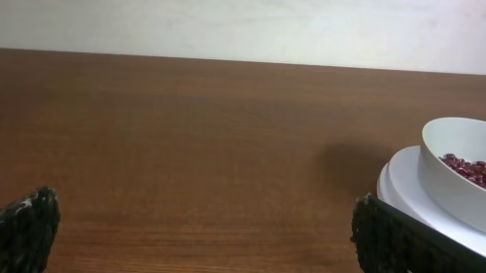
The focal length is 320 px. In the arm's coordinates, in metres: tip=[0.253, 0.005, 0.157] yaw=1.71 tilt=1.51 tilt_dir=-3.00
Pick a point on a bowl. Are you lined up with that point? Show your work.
Bowl: pixel (473, 170)
Spot straight below the gripper: below the image
Gap right in the image ≈ 0.256 m
Gap up in the image ≈ 0.162 m
Image right, in the arm's axes = (cos(yaw), sin(yaw)) = (cos(1.71), sin(1.71)) = (-0.139, 0.990)
Image up, in the arm's axes = (-sin(yaw), cos(yaw)) = (-0.990, -0.139)
Move = gap right × image right + gap up × image up = 0.256 × (-0.139, 0.990) + 0.162 × (-0.990, -0.139) = (-0.196, 0.231) m
Goal = tip + move = (0.253, 0.005) + (-0.196, 0.231) = (0.057, 0.236) m
Length of the move = √((-0.196)² + 0.231²) = 0.303 m
Lined up (within 0.02 m)? 0.303 ≥ 0.02, so no
